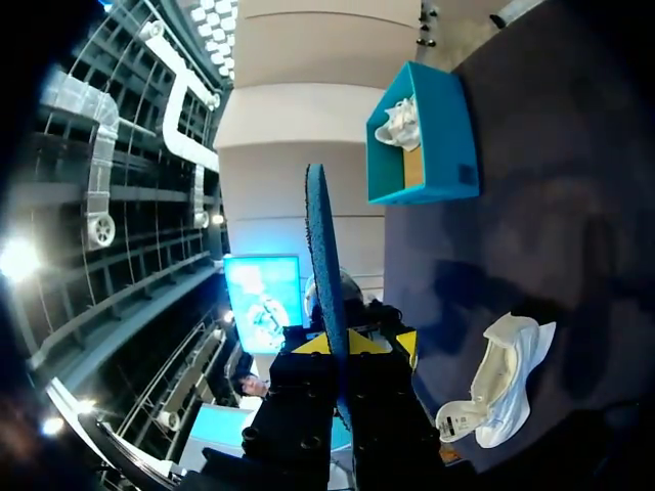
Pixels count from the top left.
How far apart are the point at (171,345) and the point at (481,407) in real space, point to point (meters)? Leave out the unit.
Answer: 6.01
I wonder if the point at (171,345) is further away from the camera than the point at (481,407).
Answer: yes
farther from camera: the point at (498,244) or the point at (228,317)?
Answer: point at (228,317)
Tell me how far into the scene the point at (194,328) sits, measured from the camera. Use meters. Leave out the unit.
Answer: 4.76
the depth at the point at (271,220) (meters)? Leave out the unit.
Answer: 1.89
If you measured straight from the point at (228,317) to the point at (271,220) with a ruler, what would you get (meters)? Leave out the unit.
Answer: 5.93
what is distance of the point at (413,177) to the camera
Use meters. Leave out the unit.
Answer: 0.64
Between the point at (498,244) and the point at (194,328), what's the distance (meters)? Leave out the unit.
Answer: 6.63
